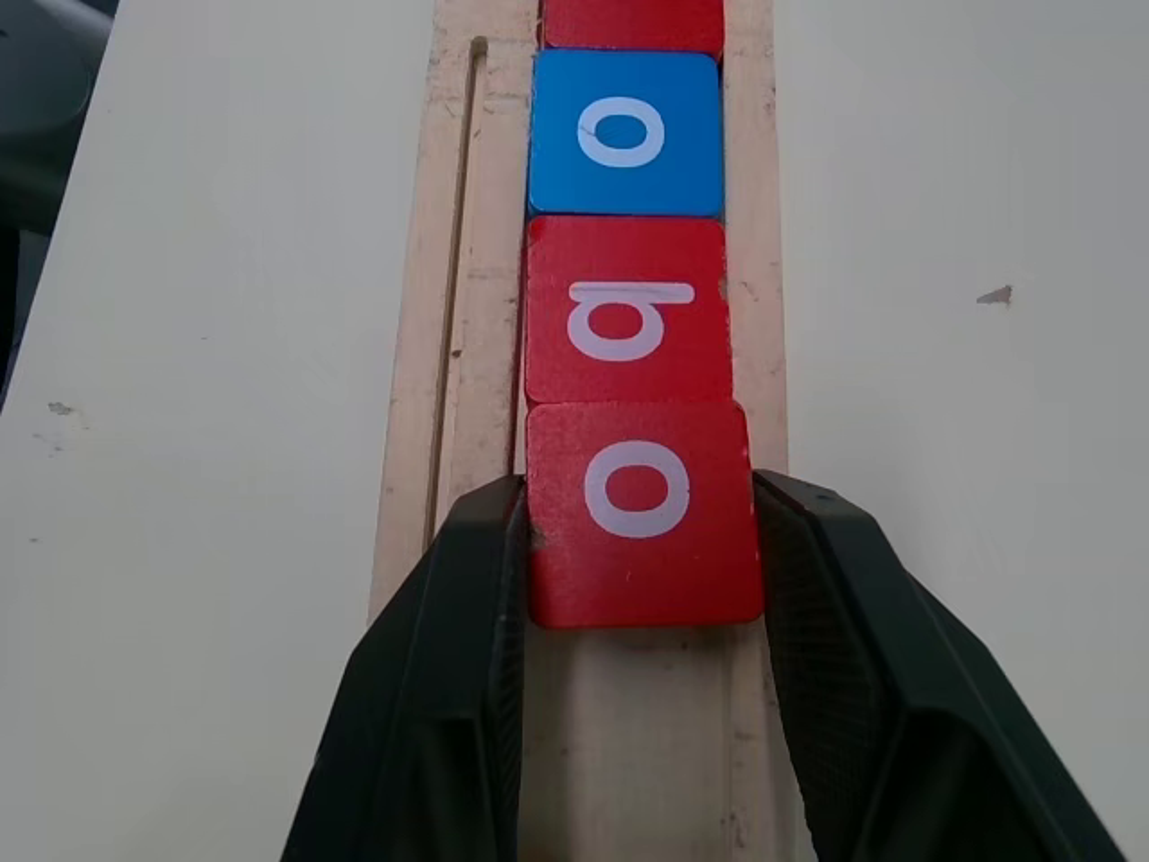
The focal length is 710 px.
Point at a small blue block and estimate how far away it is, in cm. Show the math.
Position in the image: (629, 121)
Edge pixels: (531, 131), (720, 135)
Size in pixels = √((720 − 531)² + (135 − 131)²) = 189 px
Physical size ≈ 3.0 cm
Distance = focal length × physical size ÷ size in pixels = 710 × 3.0 ÷ 189 = 11.3 cm
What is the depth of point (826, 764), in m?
0.07
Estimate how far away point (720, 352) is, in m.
0.10
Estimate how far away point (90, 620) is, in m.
0.11
